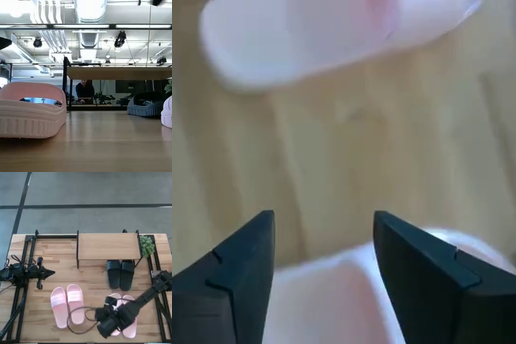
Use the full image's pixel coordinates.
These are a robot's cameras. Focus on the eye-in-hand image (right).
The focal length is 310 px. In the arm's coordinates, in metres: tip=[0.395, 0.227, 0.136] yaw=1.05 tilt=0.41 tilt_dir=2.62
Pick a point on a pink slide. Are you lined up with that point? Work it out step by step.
Pink slide: at (318, 286)
Going straight down, the gripper lands at: (315, 205)
Gap right in the picture ≈ 0.002 m
Gap up in the picture ≈ -0.064 m
Picture right, in the arm's axes = (cos(yaw), sin(yaw)) = (cos(1.05), sin(1.05)) = (0.498, 0.867)
Picture up, in the arm's axes = (-sin(yaw), cos(yaw)) = (-0.867, 0.498)
Move = gap right × picture right + gap up × picture up = 0.002 × (0.498, 0.867) + (-0.064) × (-0.867, 0.498) = (0.056, -0.030) m
Goal = tip + move = (0.395, 0.227) + (0.056, -0.030) = (0.451, 0.197) m
Length of the move = √(0.056² + (-0.030)²) = 0.064 m
Lined up (within 0.02 m)? 0.064 ≥ 0.02, so no
